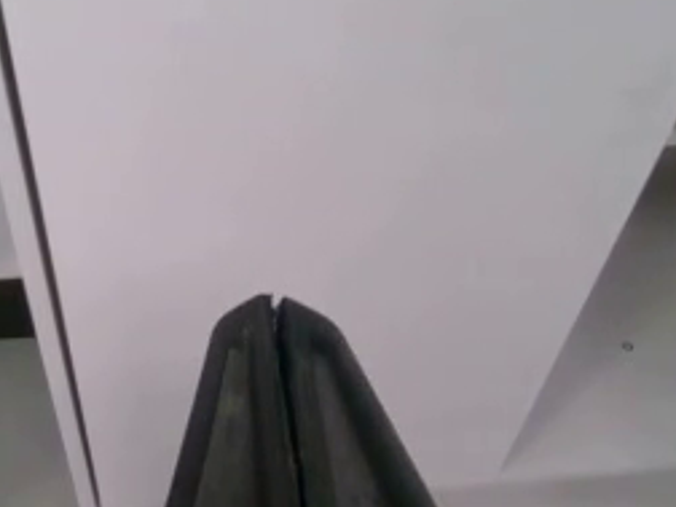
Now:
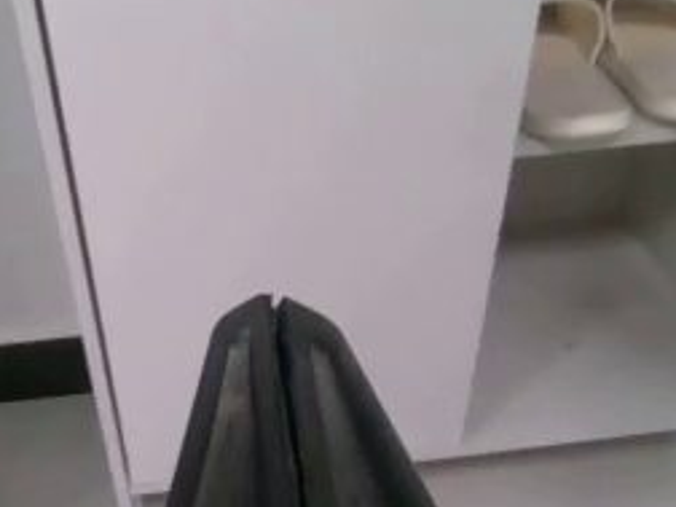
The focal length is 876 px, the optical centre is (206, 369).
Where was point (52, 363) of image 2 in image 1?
[5, 304]
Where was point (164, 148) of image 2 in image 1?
[167, 150]
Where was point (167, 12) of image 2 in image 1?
out of view
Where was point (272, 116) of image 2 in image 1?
[325, 114]
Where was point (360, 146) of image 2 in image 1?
[442, 156]
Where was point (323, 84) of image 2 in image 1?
[405, 74]
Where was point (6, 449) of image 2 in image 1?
out of view
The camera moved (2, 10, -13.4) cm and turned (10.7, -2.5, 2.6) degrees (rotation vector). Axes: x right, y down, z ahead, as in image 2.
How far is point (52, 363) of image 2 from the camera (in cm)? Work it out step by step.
Same point in image 1: (5, 304)
Lens distortion: small
Without the rotation = (5, 304) rotated by (-10.7, 2.5, -2.6) degrees = (45, 476)
Shift in y = 476 - 363 = 113 px
Pixels from centre = 476 - 369 = 107 px
Depth = (focal length × move down - pixels from centre × move ahead) / shift = (876 × 10 - 107 × (-13.4)) / 113 = (8760 - (-1433.8)) / 113 = 10193.8 / 113 = 90.2 cm
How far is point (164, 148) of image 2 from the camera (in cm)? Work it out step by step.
Same point in image 1: (167, 150)
Lens distortion: small
Without the rotation = (167, 150) rotated by (-10.7, 2.5, -2.6) degrees = (200, 319)
Shift in y = 319 - 148 = 171 px
Pixels from centre = 319 - 369 = -50 px
Depth = (focal length × move down - pixels from centre × move ahead) / shift = (876 × 10 - (-50) × (-13.4)) / 171 = (8760 - 670) / 171 = 8090 / 171 = 47.3 cm
